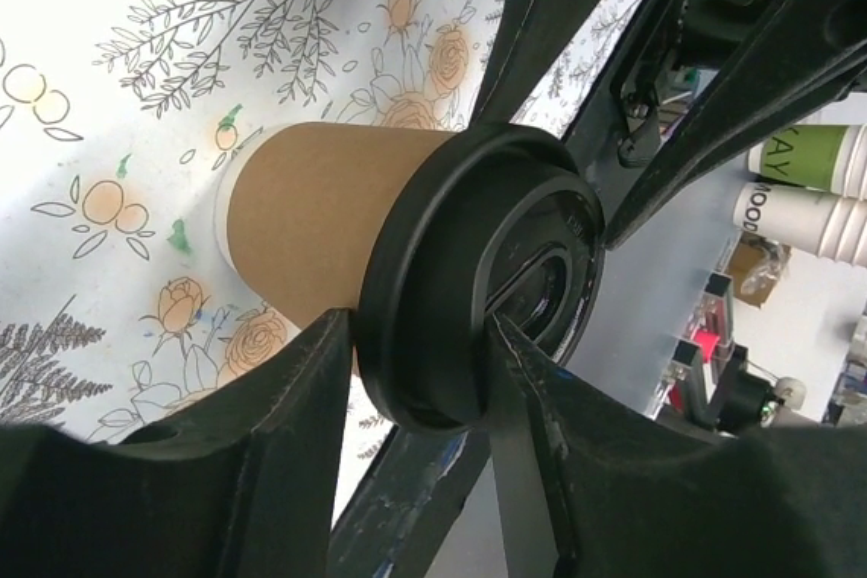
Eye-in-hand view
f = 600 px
Seen from the wrist camera, the black round lid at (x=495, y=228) is offset from the fingertips by 1.8 cm right.
Looking down the gripper's axis, the fingertips are behind the black round lid by 0.6 cm.
